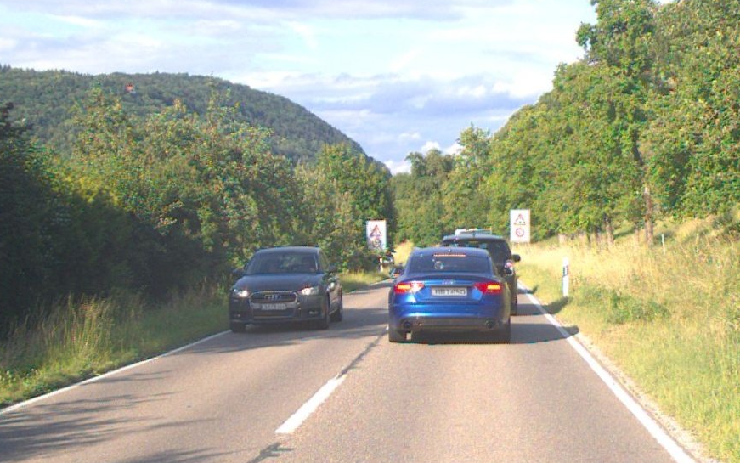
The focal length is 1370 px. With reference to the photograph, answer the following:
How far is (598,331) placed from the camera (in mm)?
22184

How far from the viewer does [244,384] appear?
15.1 meters

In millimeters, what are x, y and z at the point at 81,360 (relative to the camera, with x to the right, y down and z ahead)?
(-3645, 1577, 18091)

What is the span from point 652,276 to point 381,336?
11.2 metres

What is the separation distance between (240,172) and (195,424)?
34202 millimetres

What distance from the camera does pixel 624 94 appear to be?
47450mm

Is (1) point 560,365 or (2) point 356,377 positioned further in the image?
(1) point 560,365

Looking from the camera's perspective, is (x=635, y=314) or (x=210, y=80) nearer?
(x=635, y=314)

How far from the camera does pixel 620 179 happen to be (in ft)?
162

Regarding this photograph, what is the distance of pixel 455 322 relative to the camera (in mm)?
19658

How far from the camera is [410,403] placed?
42.5 ft

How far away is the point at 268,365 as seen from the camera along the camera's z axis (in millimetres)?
17261

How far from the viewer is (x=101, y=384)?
1577 centimetres

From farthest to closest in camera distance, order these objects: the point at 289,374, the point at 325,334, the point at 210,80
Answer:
the point at 210,80 > the point at 325,334 > the point at 289,374

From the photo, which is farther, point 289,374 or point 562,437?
point 289,374

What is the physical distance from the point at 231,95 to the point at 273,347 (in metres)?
28.6

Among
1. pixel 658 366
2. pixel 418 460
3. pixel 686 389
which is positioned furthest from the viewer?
pixel 658 366

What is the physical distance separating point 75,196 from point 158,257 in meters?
5.67

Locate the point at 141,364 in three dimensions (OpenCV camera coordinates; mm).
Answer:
(-2976, 1671, 18540)

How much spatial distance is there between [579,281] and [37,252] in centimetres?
1442

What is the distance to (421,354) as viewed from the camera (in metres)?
18.5

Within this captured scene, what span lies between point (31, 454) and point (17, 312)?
19.2 metres

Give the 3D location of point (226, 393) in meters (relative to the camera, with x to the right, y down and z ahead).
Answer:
(-1.43, 1.55, 14.09)
